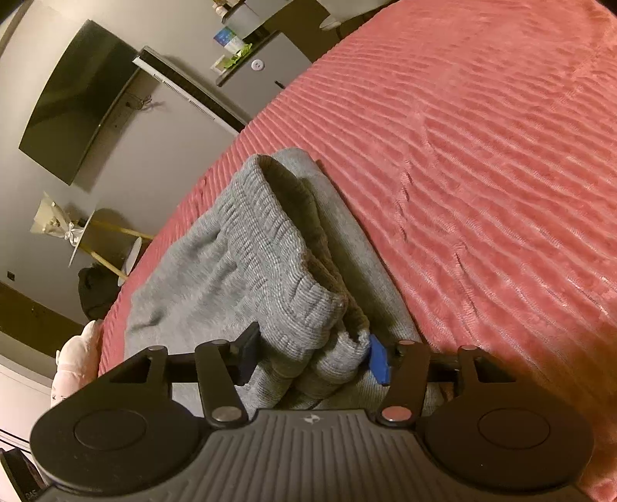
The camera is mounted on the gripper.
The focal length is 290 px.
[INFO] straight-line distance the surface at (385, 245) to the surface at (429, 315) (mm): 64
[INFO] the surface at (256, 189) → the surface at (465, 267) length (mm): 141
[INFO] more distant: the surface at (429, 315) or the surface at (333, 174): surface at (333, 174)
